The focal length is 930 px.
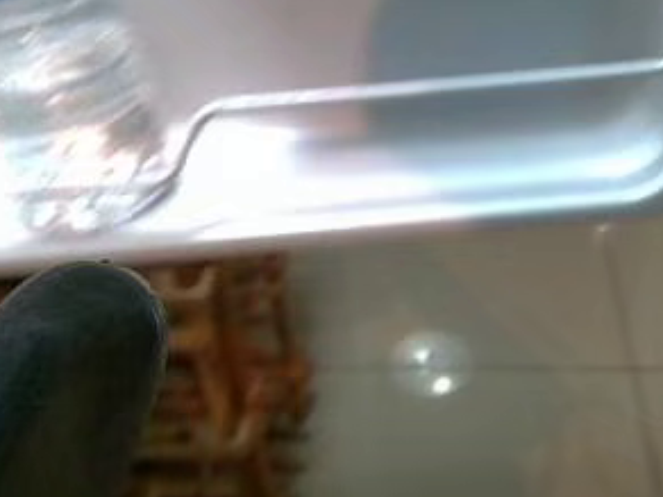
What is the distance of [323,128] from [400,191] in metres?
0.041

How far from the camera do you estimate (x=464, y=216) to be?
337 millimetres

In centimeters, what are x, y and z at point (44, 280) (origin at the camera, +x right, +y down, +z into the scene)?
(-2.6, 0.3, 8.7)

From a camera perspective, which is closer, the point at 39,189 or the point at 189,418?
the point at 39,189

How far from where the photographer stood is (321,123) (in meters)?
0.356

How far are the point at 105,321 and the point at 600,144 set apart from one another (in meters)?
0.287

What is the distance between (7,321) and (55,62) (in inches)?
9.34

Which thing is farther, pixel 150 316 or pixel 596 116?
pixel 596 116

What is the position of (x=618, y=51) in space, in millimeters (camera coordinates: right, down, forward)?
(101, -70, 321)

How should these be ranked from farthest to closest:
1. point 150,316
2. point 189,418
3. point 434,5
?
point 189,418 → point 434,5 → point 150,316

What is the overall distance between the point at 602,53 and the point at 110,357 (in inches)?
10.96

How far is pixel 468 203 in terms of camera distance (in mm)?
338

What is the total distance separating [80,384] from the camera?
0.253 feet

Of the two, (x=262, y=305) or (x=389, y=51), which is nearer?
(x=389, y=51)

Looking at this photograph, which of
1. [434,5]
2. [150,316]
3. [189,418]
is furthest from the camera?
[189,418]

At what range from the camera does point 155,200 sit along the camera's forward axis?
34.8cm

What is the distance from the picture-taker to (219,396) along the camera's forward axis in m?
0.769

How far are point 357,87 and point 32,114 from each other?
114 mm

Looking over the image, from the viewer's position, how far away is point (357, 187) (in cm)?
34.8

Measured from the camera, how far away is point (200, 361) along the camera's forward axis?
29.22 inches

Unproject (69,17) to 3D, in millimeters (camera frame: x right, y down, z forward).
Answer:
(-82, -73, 293)

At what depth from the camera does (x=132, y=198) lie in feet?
1.118

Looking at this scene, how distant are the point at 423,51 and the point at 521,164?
56 mm
